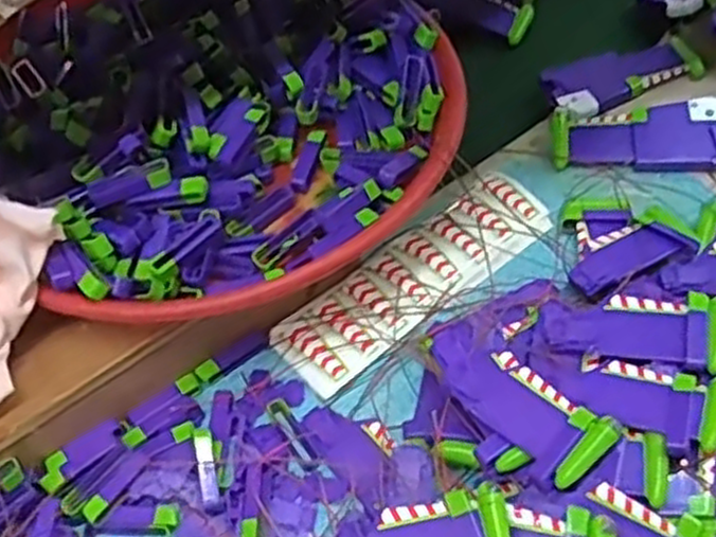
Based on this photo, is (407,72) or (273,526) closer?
(273,526)

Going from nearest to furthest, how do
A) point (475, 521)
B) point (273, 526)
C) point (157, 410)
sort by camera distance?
point (475, 521) → point (273, 526) → point (157, 410)

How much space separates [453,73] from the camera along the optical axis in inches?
20.39

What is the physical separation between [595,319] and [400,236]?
0.15m

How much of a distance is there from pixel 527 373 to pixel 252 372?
0.554ft

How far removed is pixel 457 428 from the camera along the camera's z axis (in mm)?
425

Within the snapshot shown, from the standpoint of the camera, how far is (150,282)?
42.1 cm

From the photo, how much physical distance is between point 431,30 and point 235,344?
23.5cm

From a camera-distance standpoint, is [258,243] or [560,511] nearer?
[560,511]

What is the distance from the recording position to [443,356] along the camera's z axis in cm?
44.4

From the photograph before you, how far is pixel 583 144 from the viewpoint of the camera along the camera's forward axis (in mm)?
571

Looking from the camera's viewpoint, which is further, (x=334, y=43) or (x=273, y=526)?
(x=334, y=43)

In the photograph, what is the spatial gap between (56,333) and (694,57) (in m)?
0.49

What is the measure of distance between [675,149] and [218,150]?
12.16 inches

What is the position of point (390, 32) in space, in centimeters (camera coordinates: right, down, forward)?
(2.1, -14.8, 52.7)

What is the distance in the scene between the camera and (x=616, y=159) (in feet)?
1.85

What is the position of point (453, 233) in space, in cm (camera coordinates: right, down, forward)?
(6.3, -2.2, 53.1)

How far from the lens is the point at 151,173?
0.45 meters

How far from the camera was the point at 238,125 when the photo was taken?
0.48 m

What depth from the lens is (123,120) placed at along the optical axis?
1.556ft

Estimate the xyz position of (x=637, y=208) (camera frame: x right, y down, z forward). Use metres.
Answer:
(0.191, -0.040, 0.555)

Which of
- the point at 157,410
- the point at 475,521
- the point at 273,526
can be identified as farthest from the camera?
the point at 157,410

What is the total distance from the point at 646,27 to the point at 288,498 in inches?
18.53
